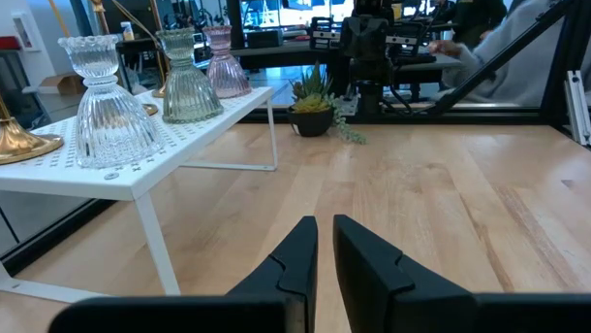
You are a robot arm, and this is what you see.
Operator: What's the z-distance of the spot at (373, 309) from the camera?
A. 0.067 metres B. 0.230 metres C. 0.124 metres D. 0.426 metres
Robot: A
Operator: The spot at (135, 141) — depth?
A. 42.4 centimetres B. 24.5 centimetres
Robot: B
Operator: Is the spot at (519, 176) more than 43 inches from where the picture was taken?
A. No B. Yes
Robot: A
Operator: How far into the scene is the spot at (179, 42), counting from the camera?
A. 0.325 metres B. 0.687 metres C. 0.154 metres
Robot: A
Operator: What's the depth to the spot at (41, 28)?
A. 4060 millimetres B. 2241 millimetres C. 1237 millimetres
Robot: A
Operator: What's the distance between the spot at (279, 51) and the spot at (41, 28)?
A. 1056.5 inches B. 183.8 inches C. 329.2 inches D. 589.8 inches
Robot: B
